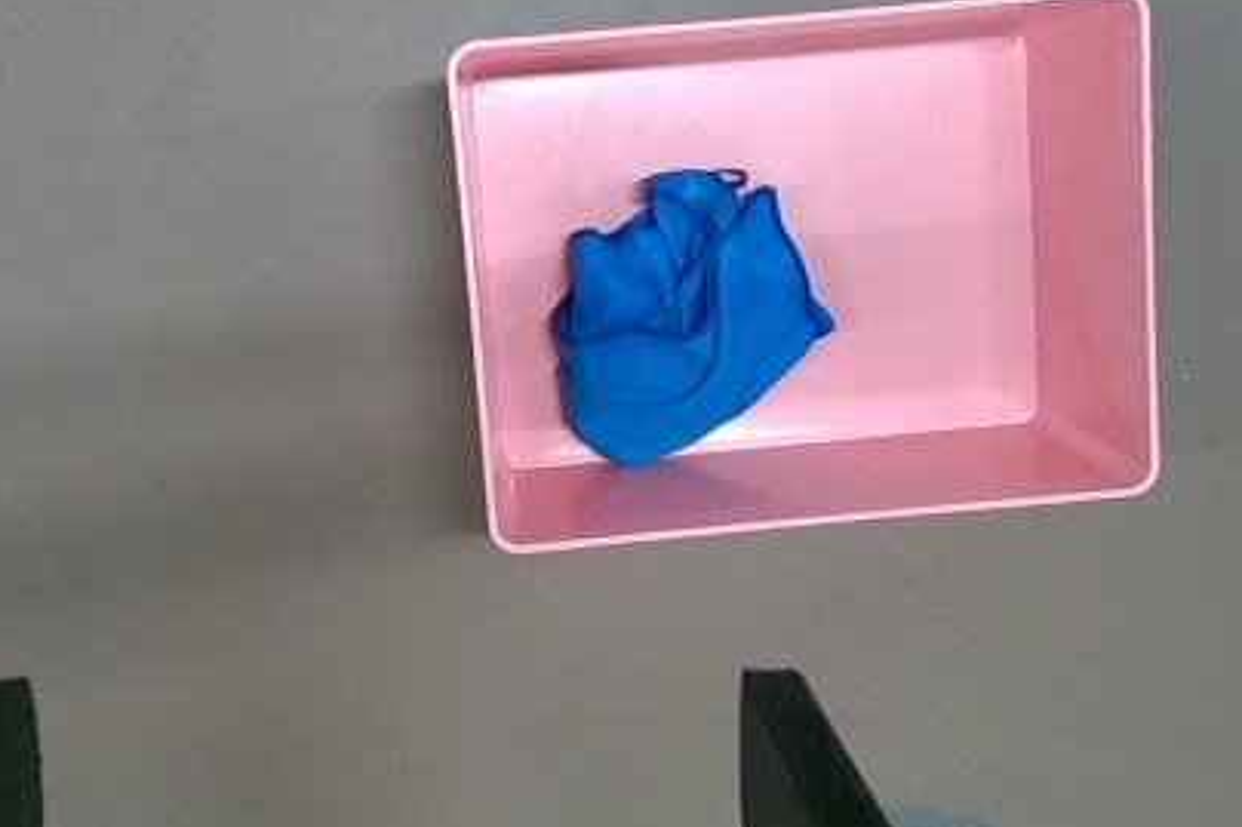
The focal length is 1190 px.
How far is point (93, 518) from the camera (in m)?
0.67
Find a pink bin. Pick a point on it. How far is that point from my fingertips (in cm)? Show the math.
Where the fingertips would meet: pixel (390, 696), depth ~ 16.4 cm
Pink bin: pixel (957, 149), depth ~ 64.0 cm
Ahead = object depth - fingertip depth = 64.0 - 16.4 = 47.6 cm
Right of the fingertips ~ 27.4 cm
Down from the fingertips ~ -12.1 cm
Total distance = sqrt(ahead**2 + right**2 + down**2) = sqrt(47.6**2 + 27.4**2 + (-12.1)**2) = 56.2 cm
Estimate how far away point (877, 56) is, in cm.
63.4
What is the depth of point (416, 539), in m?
0.67
